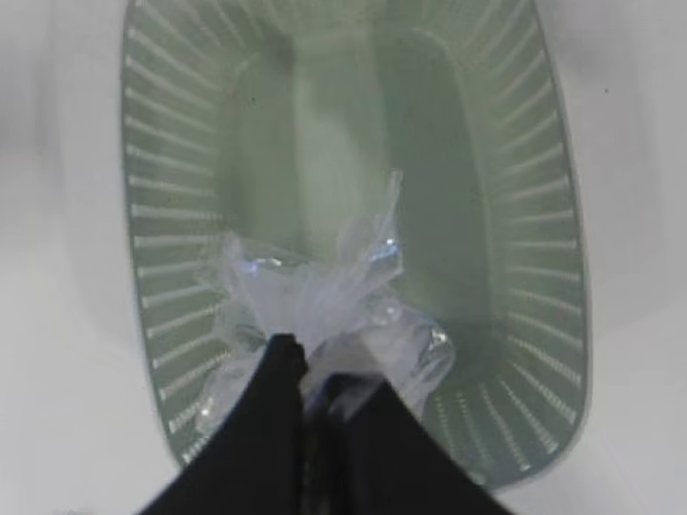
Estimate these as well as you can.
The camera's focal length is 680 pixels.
Prompt: which of the green basket at column 526, row 153 and point column 353, row 444 does the camera see from farther away
Response: The green basket at column 526, row 153 is the farther one.

Prompt: How do point column 9, row 76 and point column 160, row 370 compare, which is closer to the camera?
Response: Point column 160, row 370 sits closer.

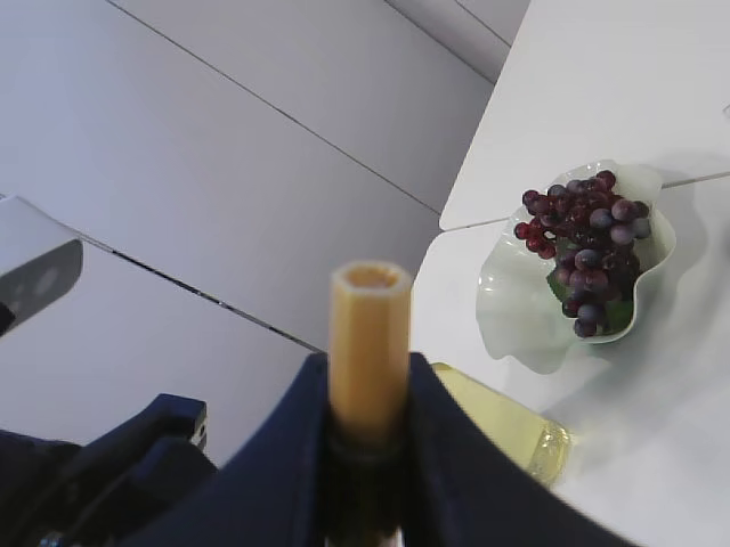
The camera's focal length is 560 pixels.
Prompt: which of the gold glue pen at column 368, row 348 and point column 454, row 24 does the camera see from farther away
Response: Point column 454, row 24 is the farther one.

Prompt: How do point column 342, row 285 and point column 180, row 359 compare, which is closer to the camera?
Response: Point column 342, row 285 sits closer.

